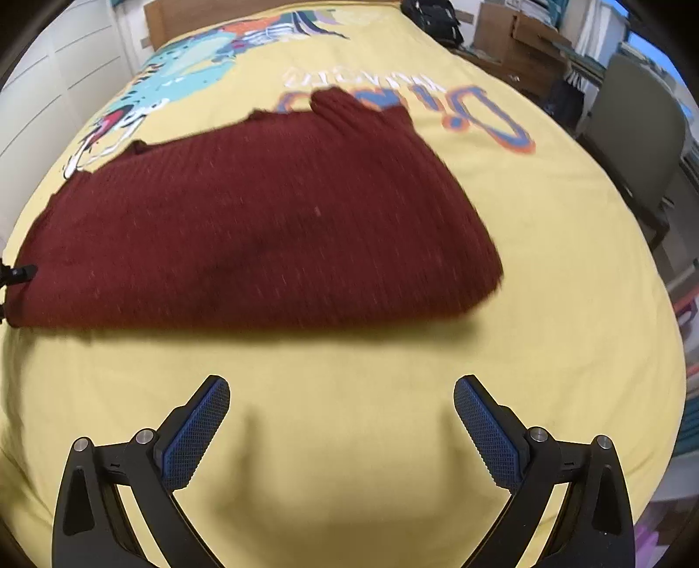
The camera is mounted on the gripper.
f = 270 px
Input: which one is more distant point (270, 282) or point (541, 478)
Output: Point (270, 282).
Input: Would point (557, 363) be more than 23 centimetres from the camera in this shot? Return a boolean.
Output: False
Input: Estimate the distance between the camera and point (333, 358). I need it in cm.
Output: Around 15.2 centimetres.
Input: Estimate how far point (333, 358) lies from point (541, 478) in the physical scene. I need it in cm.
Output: Around 12.3 centimetres.
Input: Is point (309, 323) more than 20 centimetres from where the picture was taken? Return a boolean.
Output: False
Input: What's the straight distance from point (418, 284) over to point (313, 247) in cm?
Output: Around 6.2 centimetres.
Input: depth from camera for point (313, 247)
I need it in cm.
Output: Around 15.4 centimetres.
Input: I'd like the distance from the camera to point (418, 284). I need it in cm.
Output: Around 13.9 centimetres.
